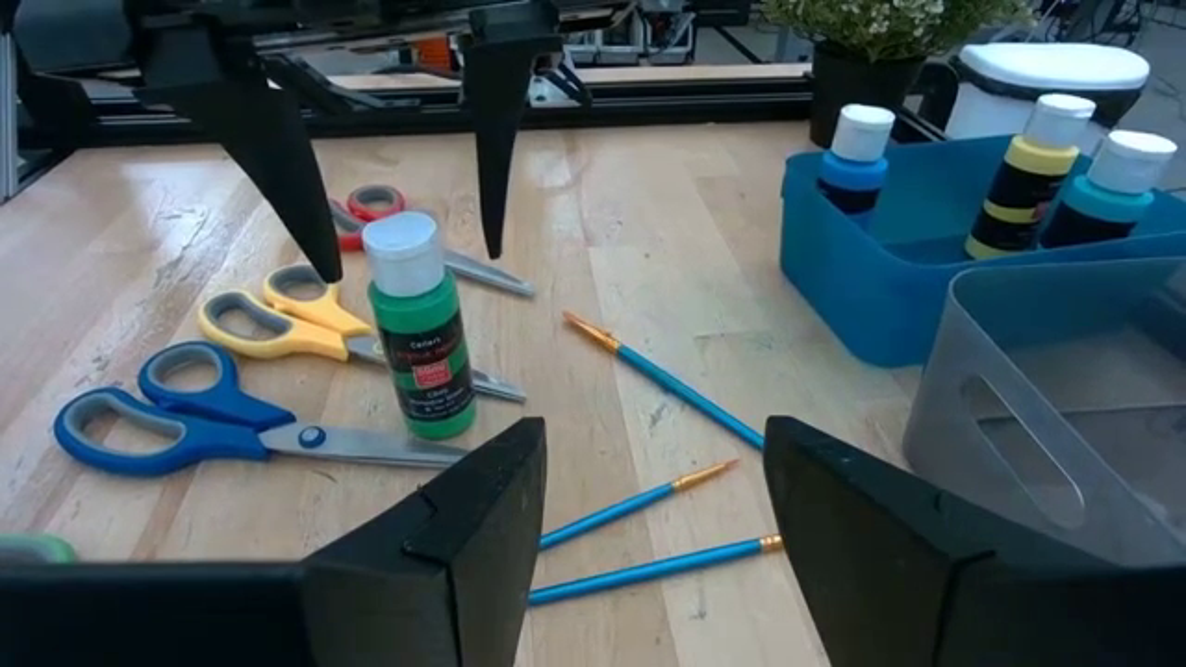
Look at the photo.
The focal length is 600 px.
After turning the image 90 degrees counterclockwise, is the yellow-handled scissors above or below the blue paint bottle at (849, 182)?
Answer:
Below
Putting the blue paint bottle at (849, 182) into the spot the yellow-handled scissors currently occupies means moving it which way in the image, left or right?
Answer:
Left
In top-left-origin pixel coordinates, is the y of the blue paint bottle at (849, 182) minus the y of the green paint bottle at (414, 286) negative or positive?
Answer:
Negative
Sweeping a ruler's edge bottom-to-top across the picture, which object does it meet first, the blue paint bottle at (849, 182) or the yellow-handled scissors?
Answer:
The yellow-handled scissors
